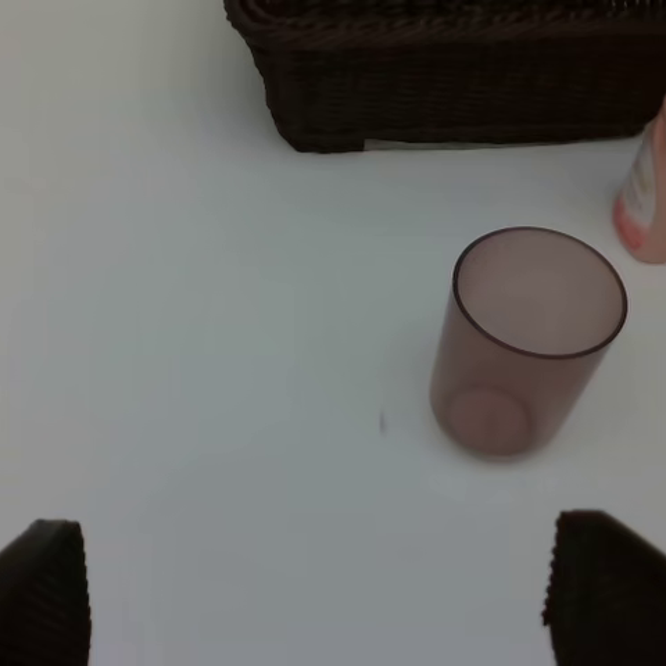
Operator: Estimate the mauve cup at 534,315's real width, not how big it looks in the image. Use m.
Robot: It's about 0.065m across.
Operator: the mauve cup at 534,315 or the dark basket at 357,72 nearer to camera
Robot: The nearer one is the mauve cup.
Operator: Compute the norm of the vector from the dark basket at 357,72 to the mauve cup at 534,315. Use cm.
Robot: Estimated: 18.0cm.
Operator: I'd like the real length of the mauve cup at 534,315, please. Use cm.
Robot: Around 10.6cm, longest side.
